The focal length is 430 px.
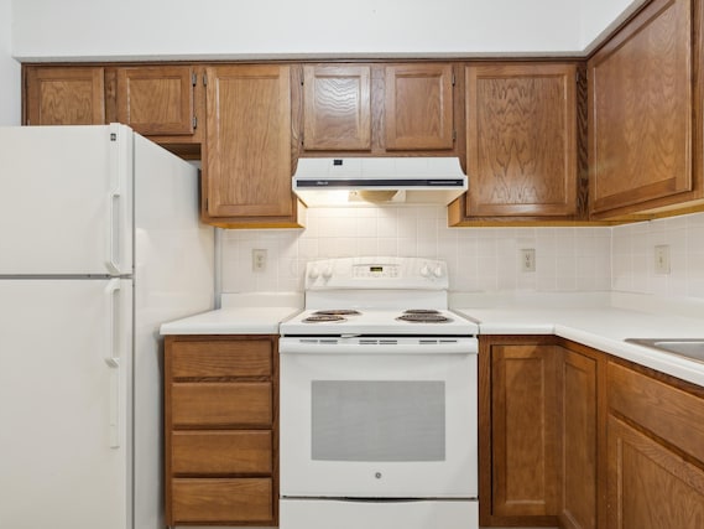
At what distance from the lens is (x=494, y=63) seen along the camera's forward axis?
197cm

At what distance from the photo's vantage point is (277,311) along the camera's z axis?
85.3 inches

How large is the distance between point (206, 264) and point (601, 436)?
1851 millimetres

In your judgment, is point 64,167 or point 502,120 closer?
point 64,167

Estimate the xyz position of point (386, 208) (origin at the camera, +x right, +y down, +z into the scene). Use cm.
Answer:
(19, -30, 231)

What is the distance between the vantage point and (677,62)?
1366mm

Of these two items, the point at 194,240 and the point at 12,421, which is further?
the point at 194,240

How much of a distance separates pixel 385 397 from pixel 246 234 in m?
1.19

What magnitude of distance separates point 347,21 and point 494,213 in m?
1.11

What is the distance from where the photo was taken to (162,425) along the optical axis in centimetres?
178

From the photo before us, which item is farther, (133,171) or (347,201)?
(347,201)

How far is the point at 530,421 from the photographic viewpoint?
1645 mm

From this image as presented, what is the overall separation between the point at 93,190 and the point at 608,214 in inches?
80.0

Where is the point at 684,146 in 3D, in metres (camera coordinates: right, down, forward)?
(1.07, -0.38, 1.34)

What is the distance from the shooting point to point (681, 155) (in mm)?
1354

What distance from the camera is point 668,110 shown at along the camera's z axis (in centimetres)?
141

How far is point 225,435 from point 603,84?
214cm

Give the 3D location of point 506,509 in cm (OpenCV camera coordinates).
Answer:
(60, 95, 164)

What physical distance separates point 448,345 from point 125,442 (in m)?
1.21

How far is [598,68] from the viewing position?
1.86m

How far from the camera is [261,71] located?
2.00m
